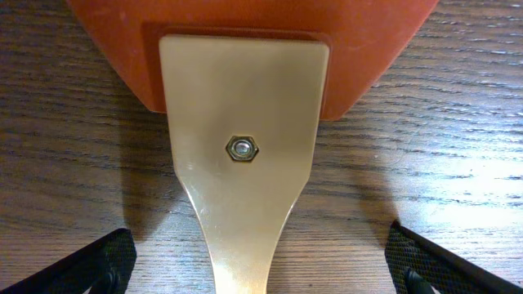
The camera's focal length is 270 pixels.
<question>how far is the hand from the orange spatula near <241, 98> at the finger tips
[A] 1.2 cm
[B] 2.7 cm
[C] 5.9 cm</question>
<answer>[C]</answer>
